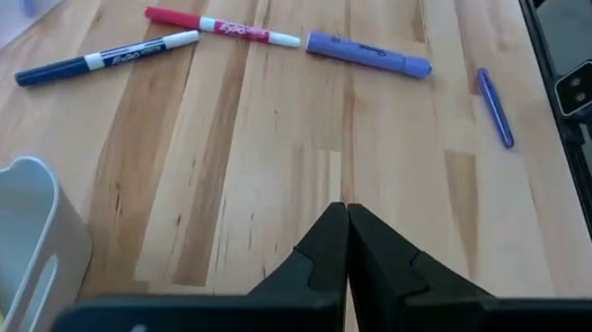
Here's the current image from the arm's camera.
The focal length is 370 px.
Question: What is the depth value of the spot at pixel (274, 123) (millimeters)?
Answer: 300 mm.

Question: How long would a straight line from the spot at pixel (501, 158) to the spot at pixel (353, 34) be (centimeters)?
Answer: 18.5 cm.

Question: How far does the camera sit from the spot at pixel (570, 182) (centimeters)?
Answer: 32.5 cm.

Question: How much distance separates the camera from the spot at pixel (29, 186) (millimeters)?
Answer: 200 mm.

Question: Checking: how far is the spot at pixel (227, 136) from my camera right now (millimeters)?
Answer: 288 mm.

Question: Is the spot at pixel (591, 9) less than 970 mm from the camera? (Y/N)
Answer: N.

